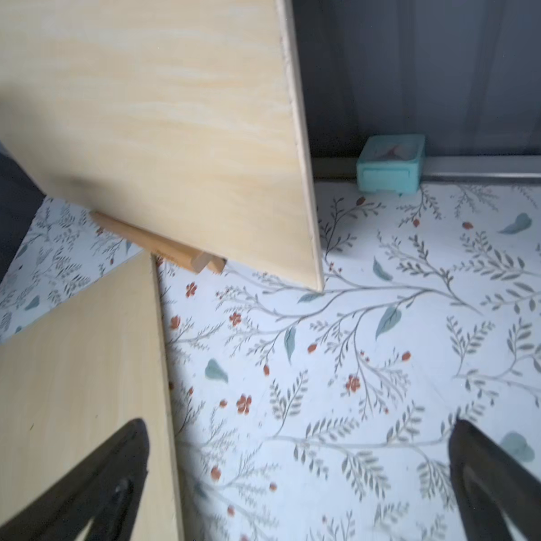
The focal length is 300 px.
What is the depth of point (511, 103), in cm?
24.7
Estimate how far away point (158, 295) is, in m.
0.375
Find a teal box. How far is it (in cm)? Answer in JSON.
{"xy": [391, 156], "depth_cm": 29.6}
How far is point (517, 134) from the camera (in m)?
0.271
